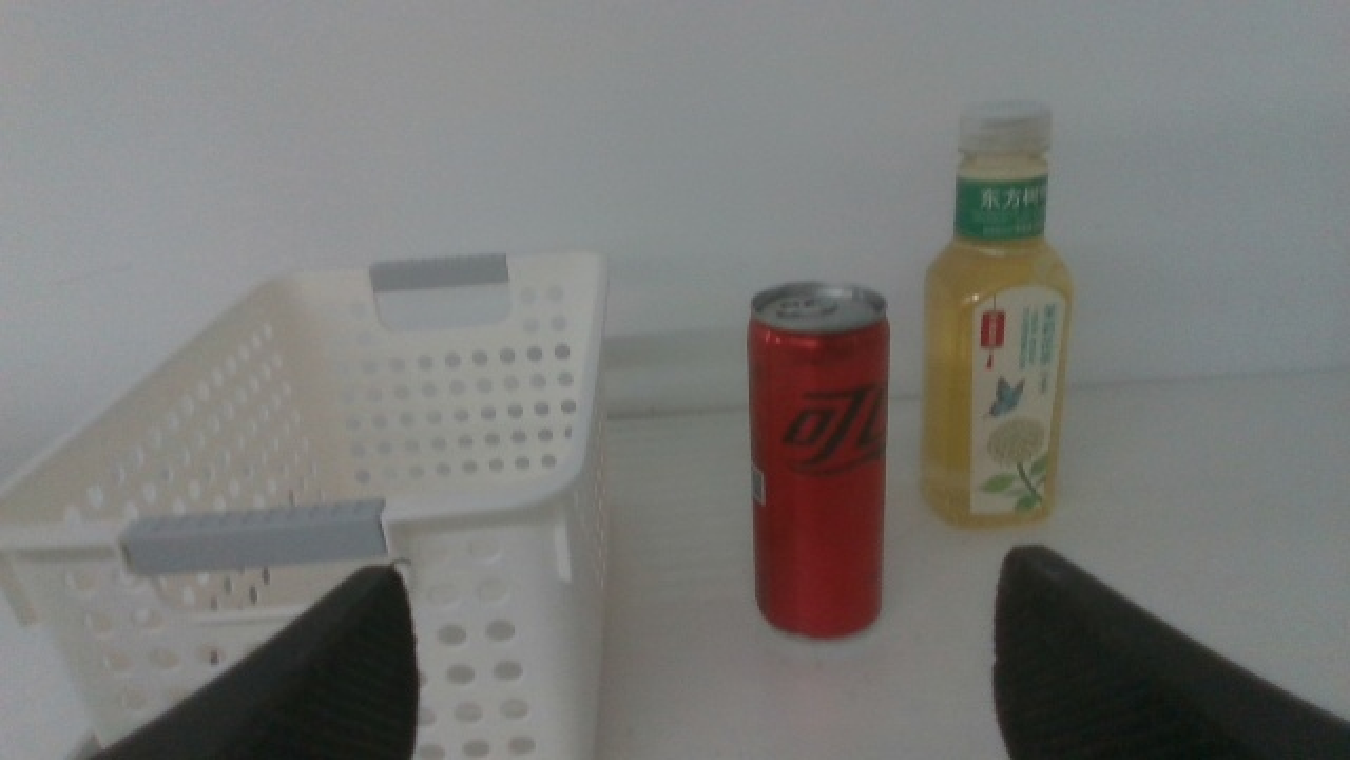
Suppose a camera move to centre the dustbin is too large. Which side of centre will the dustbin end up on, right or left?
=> right
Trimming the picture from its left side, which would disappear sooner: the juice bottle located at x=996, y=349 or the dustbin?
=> the dustbin
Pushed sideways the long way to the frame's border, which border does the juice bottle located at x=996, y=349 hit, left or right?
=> left
